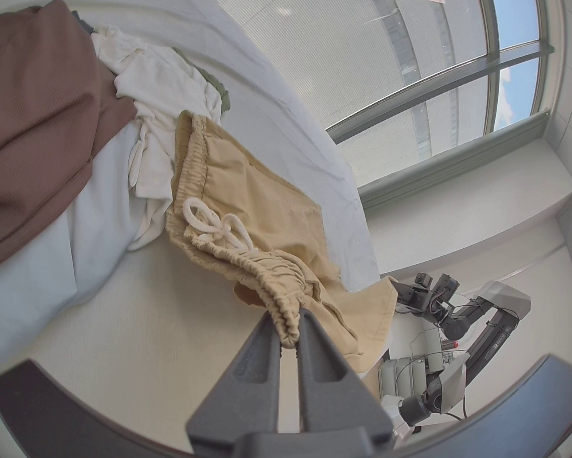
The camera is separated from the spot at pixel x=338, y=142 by 143 cm.
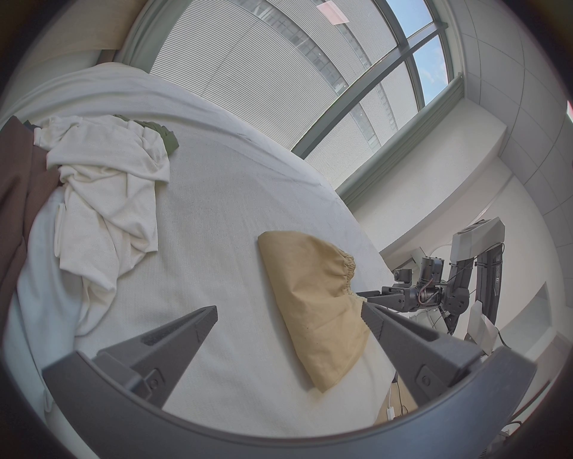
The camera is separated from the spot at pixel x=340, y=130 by 126 cm.
